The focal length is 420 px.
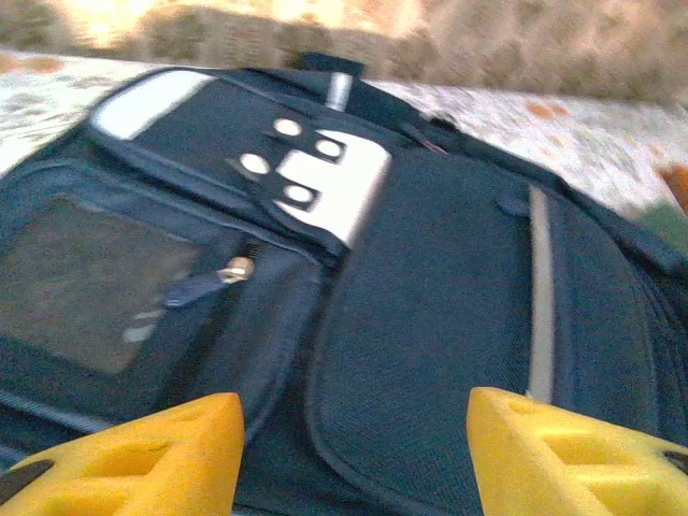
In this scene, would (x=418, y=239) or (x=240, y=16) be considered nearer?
(x=418, y=239)

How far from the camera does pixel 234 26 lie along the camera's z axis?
17.70 inches

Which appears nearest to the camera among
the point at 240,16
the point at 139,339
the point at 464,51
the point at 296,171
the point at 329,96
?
the point at 139,339

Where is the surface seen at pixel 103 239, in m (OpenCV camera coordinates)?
(-0.125, -0.010, 0.212)

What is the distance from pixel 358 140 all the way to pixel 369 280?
0.437ft

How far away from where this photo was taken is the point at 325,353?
19.3cm

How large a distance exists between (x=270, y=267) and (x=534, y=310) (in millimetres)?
146

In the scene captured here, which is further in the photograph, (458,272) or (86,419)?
(458,272)

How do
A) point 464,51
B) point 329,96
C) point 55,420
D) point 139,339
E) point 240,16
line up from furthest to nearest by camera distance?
point 464,51 → point 240,16 → point 329,96 → point 139,339 → point 55,420

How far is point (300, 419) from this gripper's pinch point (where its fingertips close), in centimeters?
9.4

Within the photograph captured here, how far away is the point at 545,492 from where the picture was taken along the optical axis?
0.06 meters

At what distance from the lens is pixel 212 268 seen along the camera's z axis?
0.700 feet

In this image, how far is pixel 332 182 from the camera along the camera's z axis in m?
0.28

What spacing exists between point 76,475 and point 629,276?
293 millimetres

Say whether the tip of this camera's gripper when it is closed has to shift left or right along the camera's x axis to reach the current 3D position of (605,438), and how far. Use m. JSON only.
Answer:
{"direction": "right", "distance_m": 0.041}

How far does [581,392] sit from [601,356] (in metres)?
0.03

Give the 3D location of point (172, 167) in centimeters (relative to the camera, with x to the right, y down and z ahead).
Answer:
(-10.5, -5.5, 24.9)

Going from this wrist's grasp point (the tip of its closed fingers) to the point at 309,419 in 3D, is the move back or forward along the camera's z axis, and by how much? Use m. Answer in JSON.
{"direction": "forward", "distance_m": 0.079}

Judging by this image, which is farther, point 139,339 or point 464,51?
point 464,51

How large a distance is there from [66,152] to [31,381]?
145mm

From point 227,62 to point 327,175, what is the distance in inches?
11.26

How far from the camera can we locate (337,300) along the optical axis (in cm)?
21.5

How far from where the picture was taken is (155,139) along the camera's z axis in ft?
0.85

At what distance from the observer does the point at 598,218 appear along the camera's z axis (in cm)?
29.4

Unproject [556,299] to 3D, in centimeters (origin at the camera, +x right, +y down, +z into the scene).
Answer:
(11.8, 2.3, 23.5)

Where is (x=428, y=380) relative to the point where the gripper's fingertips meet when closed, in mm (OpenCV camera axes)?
(36, 22, 100)

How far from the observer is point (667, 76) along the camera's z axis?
680 mm
